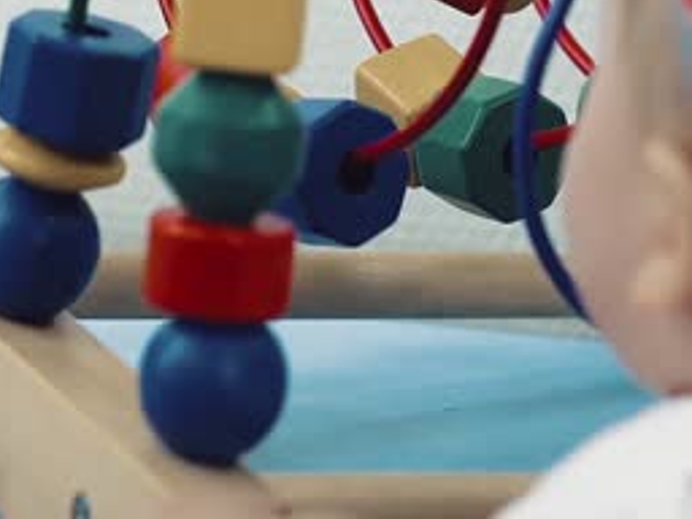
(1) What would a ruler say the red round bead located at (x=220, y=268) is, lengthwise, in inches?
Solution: 1.1 in
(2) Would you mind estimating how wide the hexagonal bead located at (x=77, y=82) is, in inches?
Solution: 1.2 in
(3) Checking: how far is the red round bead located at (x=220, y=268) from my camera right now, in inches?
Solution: 24.5 in
